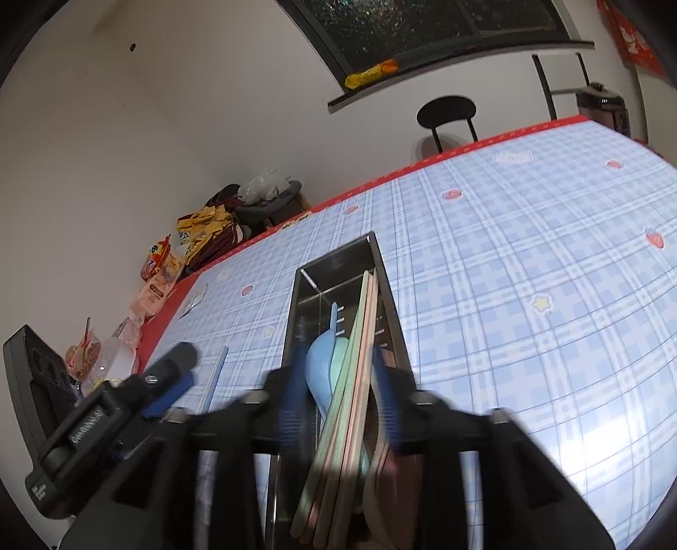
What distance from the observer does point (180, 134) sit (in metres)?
1.082

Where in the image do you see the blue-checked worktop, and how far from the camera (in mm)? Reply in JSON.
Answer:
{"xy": [529, 262], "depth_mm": 176}

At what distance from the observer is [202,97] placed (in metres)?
0.947

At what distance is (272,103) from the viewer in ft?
3.229

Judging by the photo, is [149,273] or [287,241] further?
[149,273]

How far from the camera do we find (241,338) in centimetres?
32.6

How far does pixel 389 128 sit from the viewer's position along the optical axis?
1.008 m

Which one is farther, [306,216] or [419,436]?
[306,216]

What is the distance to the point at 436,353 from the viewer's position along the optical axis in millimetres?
176

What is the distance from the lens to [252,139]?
1108mm

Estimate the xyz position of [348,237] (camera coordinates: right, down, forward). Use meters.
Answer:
(0.016, -0.063, 0.370)

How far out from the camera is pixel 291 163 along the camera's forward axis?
1178 millimetres

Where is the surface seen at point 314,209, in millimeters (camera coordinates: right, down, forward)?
(-49, -155, 545)

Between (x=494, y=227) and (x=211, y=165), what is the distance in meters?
1.420

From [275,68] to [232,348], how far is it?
1.191 meters

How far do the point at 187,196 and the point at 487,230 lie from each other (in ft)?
4.235

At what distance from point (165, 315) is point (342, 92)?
3.634 ft

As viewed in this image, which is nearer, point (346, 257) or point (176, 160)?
point (346, 257)
